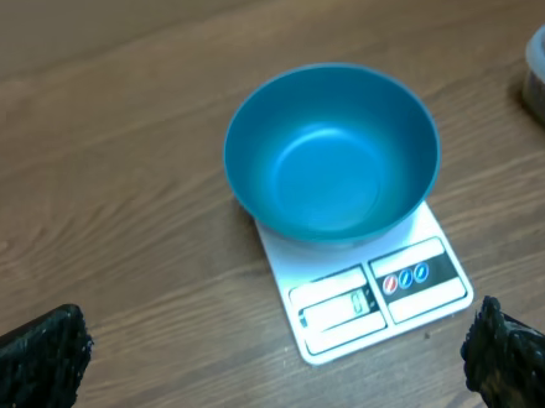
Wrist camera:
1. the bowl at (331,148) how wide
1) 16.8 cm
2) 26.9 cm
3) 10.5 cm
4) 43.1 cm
1
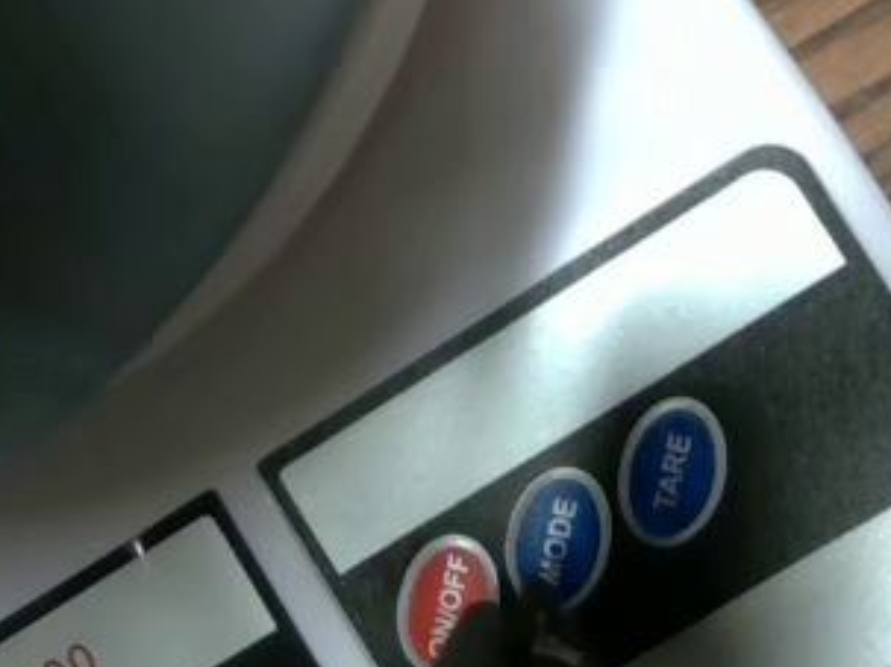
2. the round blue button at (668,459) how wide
1.1 cm.
